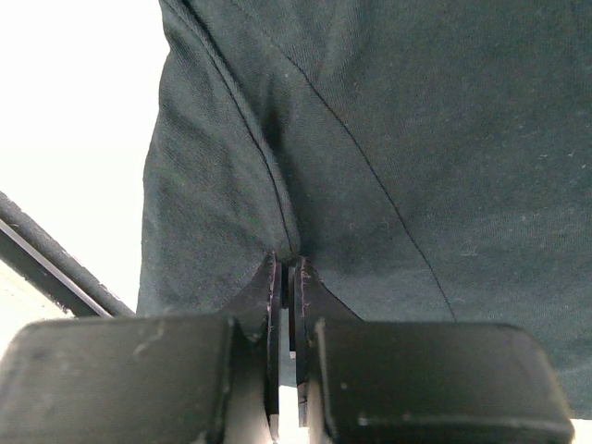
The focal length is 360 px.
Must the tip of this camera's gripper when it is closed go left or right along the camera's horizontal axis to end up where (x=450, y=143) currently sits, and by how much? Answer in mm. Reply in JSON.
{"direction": "right", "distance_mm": 52}

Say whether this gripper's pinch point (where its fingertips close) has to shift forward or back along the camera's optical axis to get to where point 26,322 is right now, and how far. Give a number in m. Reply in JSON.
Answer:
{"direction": "forward", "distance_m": 0.070}

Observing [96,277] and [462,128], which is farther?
[96,277]

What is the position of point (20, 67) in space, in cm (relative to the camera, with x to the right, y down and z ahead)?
(-9.7, -5.4, 12.6)

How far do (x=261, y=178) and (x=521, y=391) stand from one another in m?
0.112

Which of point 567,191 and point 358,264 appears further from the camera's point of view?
point 358,264

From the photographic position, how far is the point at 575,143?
0.360 ft

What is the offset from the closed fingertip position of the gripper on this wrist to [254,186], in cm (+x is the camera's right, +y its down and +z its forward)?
(-1.3, -3.1, -1.3)

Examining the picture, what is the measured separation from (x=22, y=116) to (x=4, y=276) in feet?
0.354

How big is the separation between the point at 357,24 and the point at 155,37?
0.206 ft

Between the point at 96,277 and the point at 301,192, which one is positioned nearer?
the point at 301,192

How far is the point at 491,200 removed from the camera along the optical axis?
12.3 cm

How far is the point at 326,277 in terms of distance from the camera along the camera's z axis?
0.518ft

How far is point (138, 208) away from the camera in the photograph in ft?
0.510

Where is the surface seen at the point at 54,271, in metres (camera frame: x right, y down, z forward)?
(-0.137, 0.028, 0.201)

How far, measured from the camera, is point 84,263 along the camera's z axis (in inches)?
7.00

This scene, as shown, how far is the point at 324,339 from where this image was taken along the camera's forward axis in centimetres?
3.9

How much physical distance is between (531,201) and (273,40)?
99mm

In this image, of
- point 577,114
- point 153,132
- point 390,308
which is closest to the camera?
point 577,114

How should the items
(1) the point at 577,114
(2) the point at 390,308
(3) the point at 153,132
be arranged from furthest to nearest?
(2) the point at 390,308
(3) the point at 153,132
(1) the point at 577,114

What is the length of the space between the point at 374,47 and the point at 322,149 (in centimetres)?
3.6

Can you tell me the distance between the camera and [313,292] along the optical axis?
0.100 m

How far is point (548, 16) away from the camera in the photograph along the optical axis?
0.093m

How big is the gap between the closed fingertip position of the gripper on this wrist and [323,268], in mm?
15

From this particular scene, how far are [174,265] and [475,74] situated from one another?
5.50 inches

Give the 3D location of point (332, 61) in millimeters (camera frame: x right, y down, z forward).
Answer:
(10, -47, 107)

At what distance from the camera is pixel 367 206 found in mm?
135
